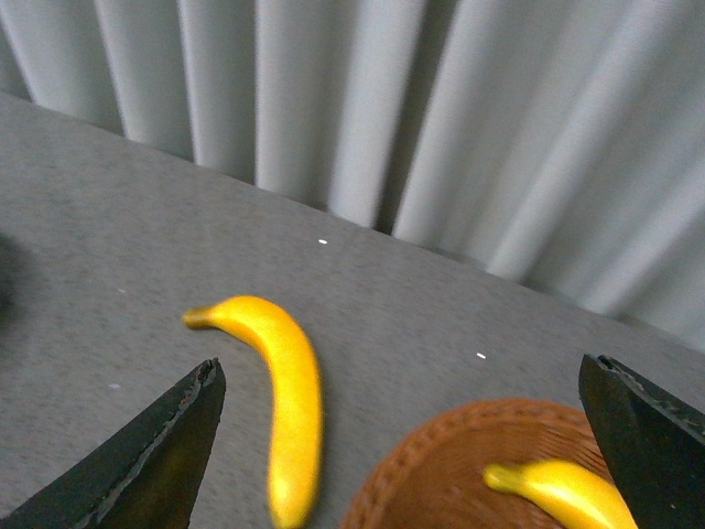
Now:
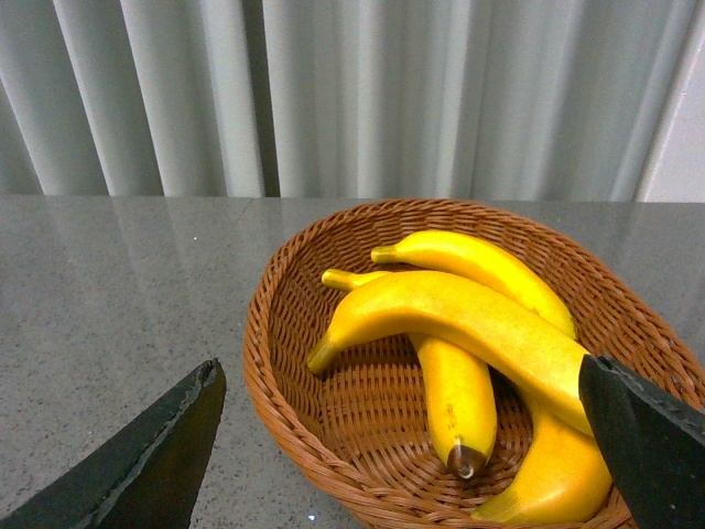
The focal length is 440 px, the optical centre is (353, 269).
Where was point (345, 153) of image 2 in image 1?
[494, 209]
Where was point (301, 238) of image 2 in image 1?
[400, 458]
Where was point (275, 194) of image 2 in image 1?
[387, 231]
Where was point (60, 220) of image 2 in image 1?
[128, 200]
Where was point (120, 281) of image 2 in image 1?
[165, 361]
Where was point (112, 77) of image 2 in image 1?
[226, 27]
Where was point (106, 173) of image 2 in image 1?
[195, 139]
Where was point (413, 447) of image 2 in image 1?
out of view
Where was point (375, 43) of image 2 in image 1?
[609, 100]
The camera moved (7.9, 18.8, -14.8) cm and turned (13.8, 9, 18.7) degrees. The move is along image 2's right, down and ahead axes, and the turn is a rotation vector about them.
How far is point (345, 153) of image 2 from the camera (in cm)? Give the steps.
Match in image 1: (494, 209)
Lens distortion: small
Corrected for the turn = (494, 209) rotated by (-13.8, -9, -18.7) degrees = (412, 285)
Parallax in y = 285 − 153 = 132 px
Pixels from centre = 285 − 269 = 16 px
Depth = (focal length × move down − pixels from centre × move ahead) ÷ parallax = (440 × 18.8 − 16 × (-14.8)) ÷ 132 = (8272 − (-236.8)) ÷ 132 = 8508.8 ÷ 132 = 64.5 cm
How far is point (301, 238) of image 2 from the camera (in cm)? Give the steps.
Match in image 1: (400, 458)
Lens distortion: small
Corrected for the turn = (400, 458) rotated by (-13.8, -9, -18.7) degrees = (417, 576)
Parallax in y = 576 − 238 = 338 px
Pixels from centre = 576 − 269 = 307 px
Depth = (focal length × move down − pixels from centre × move ahead) ÷ parallax = (440 × 18.8 − 307 × (-14.8)) ÷ 338 = (8272 − (-4543.6)) ÷ 338 = 12815.6 ÷ 338 = 37.9 cm
